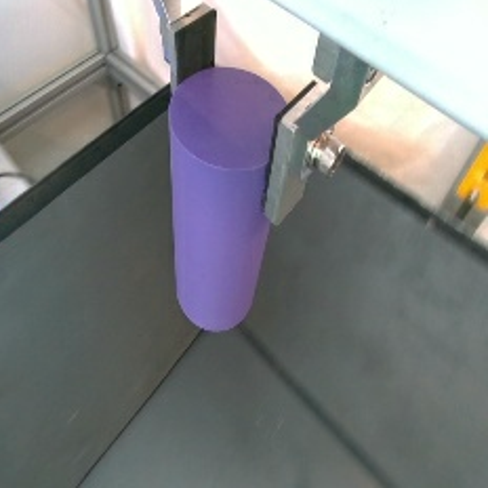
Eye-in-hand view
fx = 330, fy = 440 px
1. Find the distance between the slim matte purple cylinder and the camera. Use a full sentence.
The depth of the slim matte purple cylinder is 5.5 inches.
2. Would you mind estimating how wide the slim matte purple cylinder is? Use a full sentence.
The width across the slim matte purple cylinder works out to 1.6 inches.
